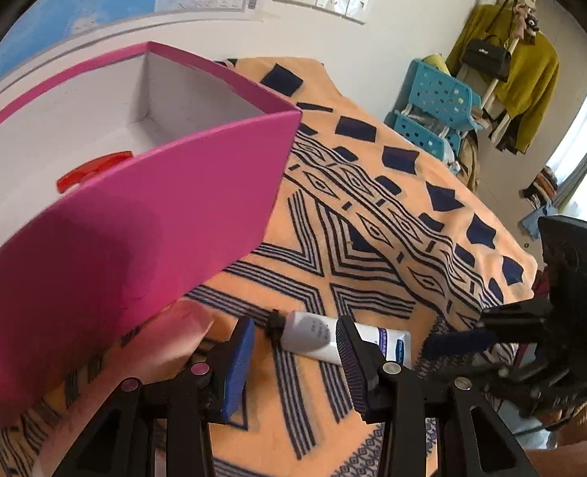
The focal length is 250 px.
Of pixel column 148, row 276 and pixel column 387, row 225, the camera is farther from pixel column 387, row 225.
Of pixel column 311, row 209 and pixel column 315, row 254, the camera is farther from pixel column 311, row 209.
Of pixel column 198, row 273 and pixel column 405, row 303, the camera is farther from pixel column 405, row 303.
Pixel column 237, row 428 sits 9.9 centimetres from the camera.
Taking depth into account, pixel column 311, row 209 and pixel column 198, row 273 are 10.9 centimetres apart.
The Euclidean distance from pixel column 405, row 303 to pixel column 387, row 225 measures 7.7 centimetres.
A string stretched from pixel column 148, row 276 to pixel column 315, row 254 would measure 11.6 centimetres.
